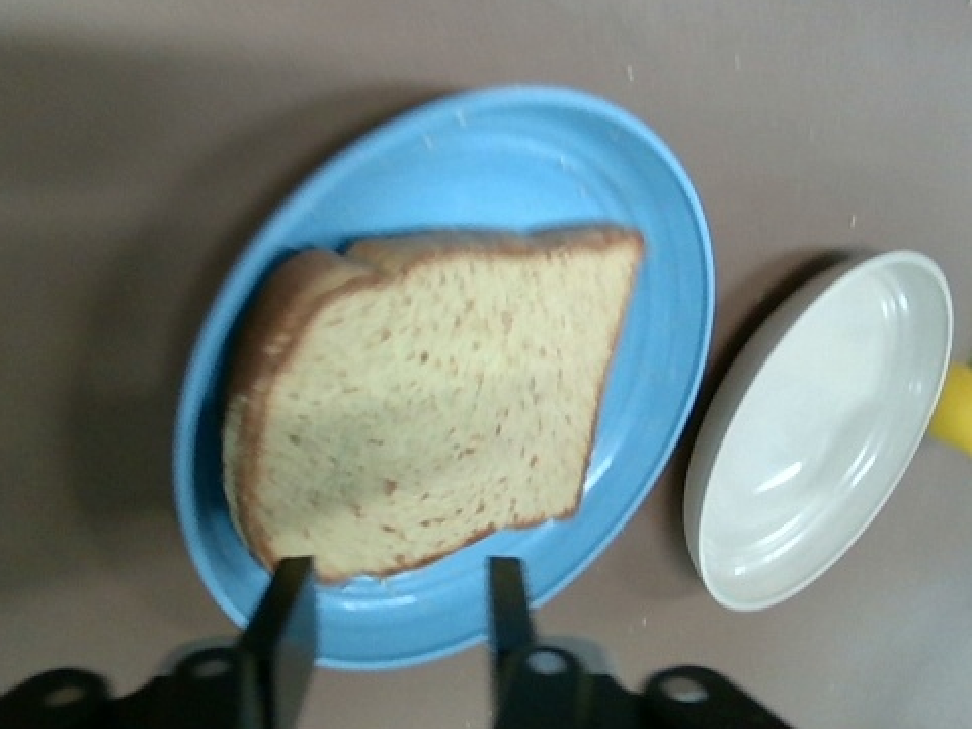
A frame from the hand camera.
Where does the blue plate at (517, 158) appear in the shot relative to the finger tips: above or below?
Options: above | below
above
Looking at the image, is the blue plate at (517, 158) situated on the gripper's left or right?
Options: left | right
right
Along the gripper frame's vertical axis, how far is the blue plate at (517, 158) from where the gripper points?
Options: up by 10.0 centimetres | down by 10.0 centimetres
up by 10.0 centimetres
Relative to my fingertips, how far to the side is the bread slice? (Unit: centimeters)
Right by 0.1 centimetres
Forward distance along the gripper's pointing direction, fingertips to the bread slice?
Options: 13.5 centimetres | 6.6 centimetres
6.6 centimetres
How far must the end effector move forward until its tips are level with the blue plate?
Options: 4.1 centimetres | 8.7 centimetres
8.7 centimetres
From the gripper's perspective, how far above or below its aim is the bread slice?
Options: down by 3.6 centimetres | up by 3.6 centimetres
up by 3.6 centimetres
